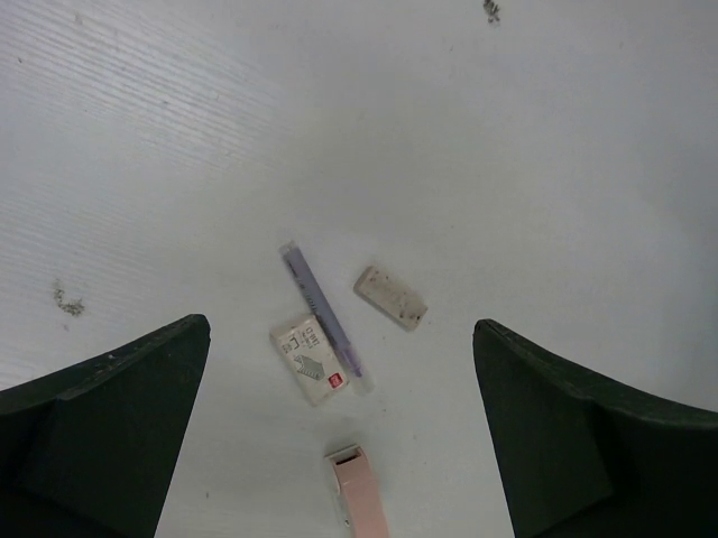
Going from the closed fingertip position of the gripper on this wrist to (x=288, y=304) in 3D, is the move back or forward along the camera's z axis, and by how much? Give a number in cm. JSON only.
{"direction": "forward", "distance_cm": 14.2}

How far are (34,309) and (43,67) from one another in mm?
131

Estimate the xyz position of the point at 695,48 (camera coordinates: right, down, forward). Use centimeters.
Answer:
(32.5, -21.7, 41.5)

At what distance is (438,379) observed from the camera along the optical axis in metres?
0.337

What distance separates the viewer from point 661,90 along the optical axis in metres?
0.403

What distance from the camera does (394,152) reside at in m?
0.311

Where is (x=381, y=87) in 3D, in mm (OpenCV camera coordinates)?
(19, -131, 304)

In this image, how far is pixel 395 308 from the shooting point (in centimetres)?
30.8

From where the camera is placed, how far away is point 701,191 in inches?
17.06

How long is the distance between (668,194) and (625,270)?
0.090 metres

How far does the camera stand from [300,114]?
0.285 metres

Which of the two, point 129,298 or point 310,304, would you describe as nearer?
point 129,298

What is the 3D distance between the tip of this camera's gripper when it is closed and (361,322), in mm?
162

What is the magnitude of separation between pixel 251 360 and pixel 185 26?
207mm

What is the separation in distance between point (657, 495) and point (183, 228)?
0.258 metres

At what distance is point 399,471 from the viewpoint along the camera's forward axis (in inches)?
13.00

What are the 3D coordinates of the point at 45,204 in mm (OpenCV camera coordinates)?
(-170, -39, 238)

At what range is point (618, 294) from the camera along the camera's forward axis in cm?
40.1

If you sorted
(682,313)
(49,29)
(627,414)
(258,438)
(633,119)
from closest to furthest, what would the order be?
(627,414) < (49,29) < (258,438) < (633,119) < (682,313)

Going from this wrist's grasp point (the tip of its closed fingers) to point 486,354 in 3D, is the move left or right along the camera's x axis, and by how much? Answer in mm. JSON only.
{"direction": "right", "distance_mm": 46}

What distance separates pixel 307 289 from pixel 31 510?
21.9 cm

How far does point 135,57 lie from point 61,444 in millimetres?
243

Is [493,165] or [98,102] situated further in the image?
[493,165]

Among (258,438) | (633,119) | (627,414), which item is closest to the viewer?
(627,414)

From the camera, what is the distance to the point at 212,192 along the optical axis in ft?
0.882

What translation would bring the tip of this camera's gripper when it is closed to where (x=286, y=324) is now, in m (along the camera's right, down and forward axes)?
(-0.039, 0.015, 0.138)

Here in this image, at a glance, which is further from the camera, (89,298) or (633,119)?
(633,119)
